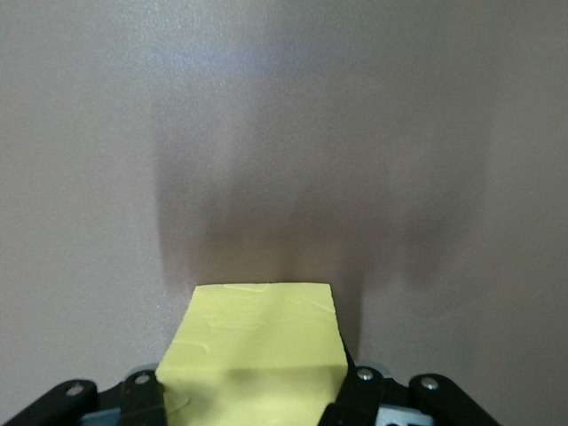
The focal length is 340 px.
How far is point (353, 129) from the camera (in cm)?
15.0
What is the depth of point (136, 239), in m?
0.16
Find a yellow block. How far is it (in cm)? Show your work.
Pixel: (255, 355)
Endpoints: (165, 354), (344, 354)
Span in the image = 344 - 165 = 179 px
Physical span ≈ 5.9 cm
Depth = focal length * physical span / span in the image = 340 * 5.9 / 179 = 11.2 cm
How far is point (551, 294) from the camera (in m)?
0.17
